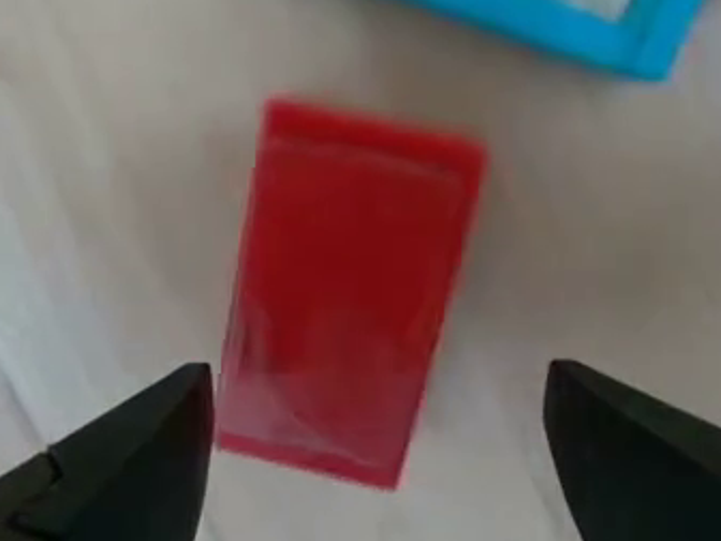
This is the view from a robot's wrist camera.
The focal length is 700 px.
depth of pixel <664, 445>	3.0 inches
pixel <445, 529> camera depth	5.5 inches
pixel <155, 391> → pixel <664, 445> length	2.4 inches
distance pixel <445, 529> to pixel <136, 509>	3.3 inches
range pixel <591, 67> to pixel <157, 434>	3.4 inches
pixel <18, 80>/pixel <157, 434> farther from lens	Pixel <18, 80>
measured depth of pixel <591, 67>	4.5 inches
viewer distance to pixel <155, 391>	3.6 inches
